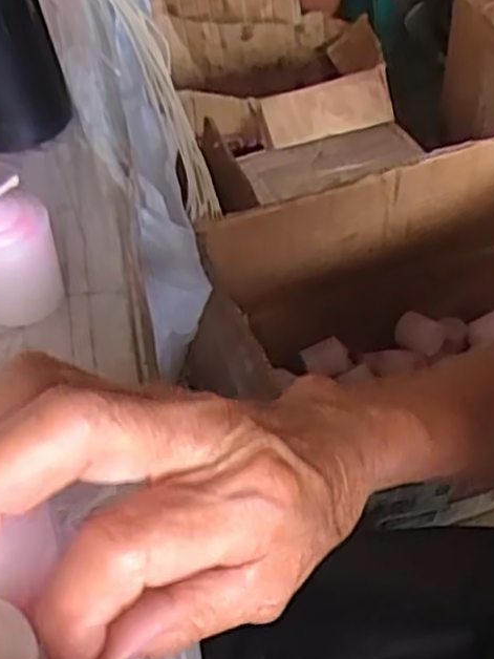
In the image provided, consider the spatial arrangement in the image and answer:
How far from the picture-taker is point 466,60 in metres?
1.230

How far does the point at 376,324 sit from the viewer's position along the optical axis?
80.6cm

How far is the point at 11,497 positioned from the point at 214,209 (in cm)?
49.3

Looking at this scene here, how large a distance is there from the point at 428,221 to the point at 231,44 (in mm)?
790

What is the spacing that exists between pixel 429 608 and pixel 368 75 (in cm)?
97.3

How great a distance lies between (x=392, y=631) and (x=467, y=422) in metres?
0.142

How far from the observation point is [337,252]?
71.5 cm

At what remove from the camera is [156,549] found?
0.178 metres

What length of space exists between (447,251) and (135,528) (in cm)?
63.9

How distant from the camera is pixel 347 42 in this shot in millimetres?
1329

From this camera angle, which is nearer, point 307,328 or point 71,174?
point 71,174

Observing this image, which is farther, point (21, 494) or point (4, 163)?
point (4, 163)

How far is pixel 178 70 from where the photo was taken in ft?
4.883

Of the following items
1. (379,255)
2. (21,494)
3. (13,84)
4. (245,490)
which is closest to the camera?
(21,494)

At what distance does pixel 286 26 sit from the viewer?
4.463 feet

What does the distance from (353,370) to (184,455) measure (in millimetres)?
606

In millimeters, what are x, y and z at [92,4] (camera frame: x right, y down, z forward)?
(-92, -195, 524)

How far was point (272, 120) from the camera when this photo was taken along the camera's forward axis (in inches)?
46.30

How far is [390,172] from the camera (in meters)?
0.662

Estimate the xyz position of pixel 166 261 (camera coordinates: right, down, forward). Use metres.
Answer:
(-0.045, -0.036, 0.460)

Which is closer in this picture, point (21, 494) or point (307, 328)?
point (21, 494)

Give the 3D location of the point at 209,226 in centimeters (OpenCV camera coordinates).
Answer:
(-2.8, -7.8, 64.0)

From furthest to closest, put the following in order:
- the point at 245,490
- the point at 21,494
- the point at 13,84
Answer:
the point at 13,84, the point at 245,490, the point at 21,494
